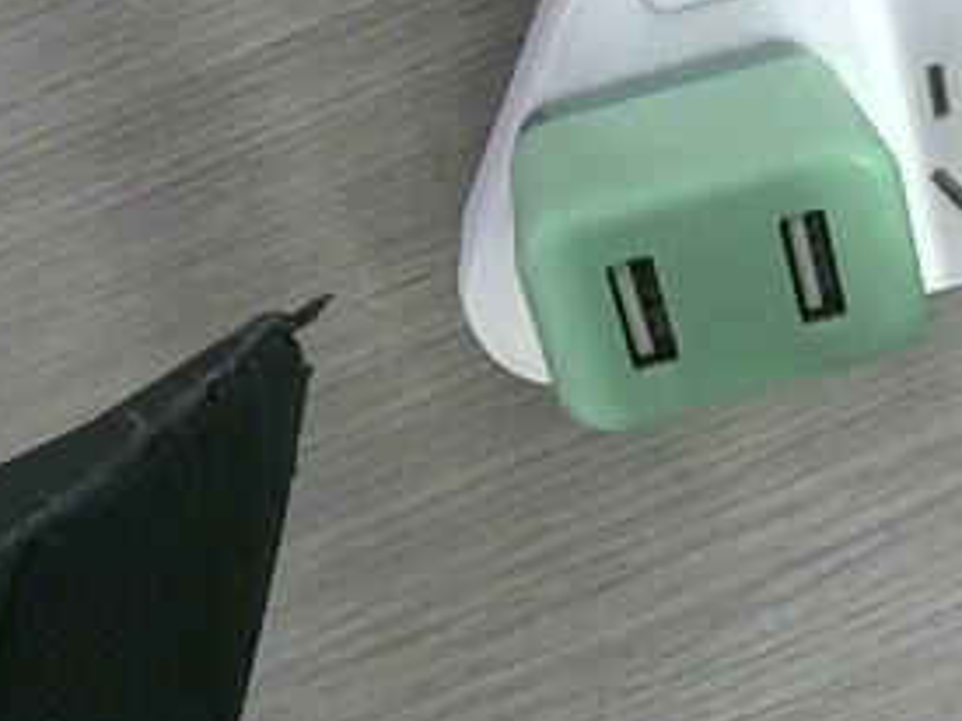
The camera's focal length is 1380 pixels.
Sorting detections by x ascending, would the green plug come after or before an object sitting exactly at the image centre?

after

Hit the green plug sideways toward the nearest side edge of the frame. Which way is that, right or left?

right

